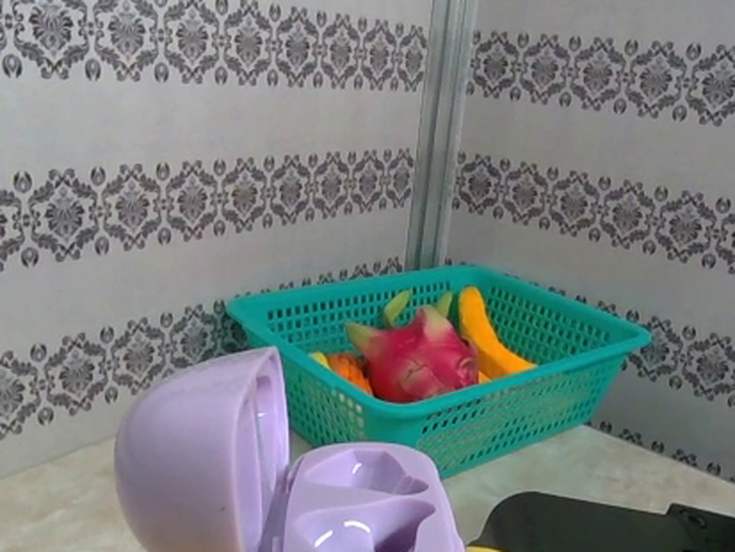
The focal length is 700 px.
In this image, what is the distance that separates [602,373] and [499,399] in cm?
15.5

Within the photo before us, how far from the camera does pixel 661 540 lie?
0.547ft

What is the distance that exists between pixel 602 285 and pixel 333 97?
35.0 cm

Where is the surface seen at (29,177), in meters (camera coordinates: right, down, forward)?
(-0.244, -0.071, 0.509)

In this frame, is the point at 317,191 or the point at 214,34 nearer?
the point at 214,34

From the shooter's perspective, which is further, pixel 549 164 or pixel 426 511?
pixel 549 164

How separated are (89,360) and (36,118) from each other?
0.645 ft

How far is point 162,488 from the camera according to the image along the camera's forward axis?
0.228ft

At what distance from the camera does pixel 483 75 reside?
818 millimetres

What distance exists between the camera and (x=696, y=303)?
70.4 cm

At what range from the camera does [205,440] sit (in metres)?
0.070

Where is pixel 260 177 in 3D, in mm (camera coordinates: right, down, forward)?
(-102, -93, 680)

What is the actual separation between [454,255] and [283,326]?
276 millimetres

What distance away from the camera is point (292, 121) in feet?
2.280

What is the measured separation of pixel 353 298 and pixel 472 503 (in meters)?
0.271

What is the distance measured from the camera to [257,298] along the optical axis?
682 millimetres

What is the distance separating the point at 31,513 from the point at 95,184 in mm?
253

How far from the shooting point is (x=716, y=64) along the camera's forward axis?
0.661 m

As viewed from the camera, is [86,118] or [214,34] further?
[214,34]

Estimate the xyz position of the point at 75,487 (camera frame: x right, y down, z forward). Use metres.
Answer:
(-0.230, 0.166, 0.536)

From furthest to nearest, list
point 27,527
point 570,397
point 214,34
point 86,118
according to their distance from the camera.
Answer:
1. point 570,397
2. point 214,34
3. point 86,118
4. point 27,527

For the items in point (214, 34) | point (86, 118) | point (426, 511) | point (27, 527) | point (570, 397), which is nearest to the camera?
point (426, 511)

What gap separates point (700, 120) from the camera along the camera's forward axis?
67.7 centimetres
